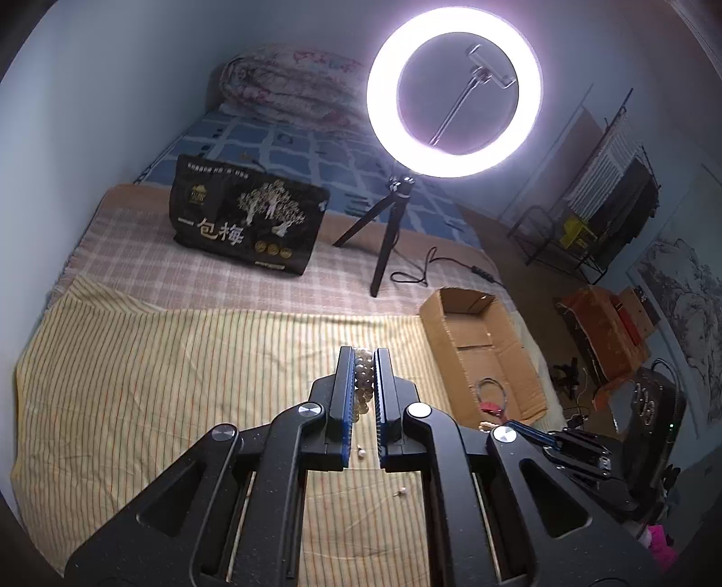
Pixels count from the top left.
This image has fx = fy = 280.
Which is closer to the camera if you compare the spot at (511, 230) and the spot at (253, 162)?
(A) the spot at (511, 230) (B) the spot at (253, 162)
B
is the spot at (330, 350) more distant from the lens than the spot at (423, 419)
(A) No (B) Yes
B
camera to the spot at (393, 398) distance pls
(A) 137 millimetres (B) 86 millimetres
B
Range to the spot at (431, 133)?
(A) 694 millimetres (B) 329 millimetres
B
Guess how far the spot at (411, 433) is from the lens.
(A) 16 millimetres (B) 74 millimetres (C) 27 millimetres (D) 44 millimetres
B
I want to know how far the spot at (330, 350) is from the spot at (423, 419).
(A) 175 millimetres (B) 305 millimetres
B
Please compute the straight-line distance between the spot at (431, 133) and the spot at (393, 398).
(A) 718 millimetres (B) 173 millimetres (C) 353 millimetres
C
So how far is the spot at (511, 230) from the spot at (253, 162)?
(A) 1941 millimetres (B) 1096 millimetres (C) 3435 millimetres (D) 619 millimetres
A
